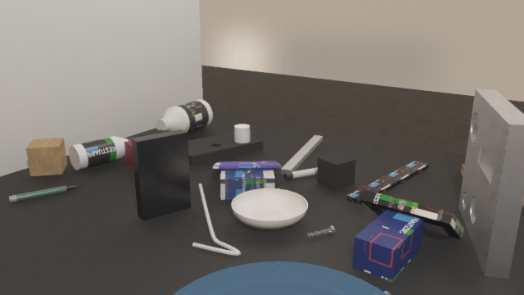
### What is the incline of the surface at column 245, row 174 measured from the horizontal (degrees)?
0

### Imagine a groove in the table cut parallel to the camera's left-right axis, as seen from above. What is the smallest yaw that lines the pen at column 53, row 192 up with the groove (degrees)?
31

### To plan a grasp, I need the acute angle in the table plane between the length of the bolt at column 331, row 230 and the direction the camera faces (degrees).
65

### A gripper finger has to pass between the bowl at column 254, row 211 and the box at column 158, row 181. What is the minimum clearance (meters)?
0.074

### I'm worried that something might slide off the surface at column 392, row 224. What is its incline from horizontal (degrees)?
0

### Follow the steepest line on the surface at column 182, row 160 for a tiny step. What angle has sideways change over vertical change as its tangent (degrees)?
0

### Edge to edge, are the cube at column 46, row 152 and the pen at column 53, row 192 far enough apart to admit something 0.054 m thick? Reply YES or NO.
YES

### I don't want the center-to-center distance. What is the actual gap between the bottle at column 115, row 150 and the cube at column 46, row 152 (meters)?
0.008

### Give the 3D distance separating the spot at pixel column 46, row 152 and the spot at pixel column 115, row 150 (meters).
0.121

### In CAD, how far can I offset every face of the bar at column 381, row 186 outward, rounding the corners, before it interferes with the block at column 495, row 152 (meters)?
0.112

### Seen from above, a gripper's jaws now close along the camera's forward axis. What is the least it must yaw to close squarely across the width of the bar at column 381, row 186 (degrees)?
46

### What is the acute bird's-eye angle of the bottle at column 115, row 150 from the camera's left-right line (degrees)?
44

